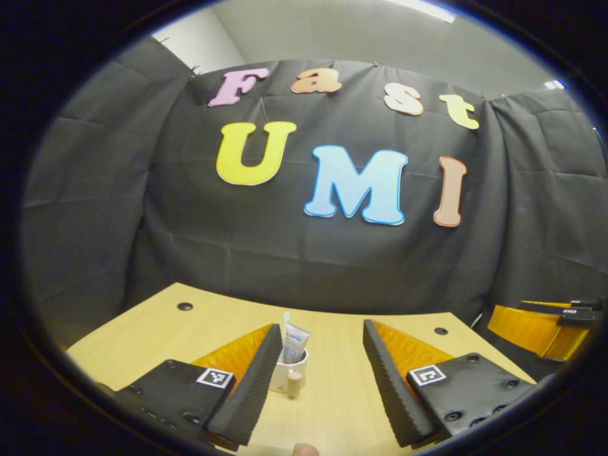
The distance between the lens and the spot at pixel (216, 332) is 50 cm.
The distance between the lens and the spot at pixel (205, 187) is 85 cm.
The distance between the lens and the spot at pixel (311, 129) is 81 cm.
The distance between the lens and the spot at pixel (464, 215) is 73 cm.
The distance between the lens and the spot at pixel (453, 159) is 71 cm.
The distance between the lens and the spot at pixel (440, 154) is 73 cm.
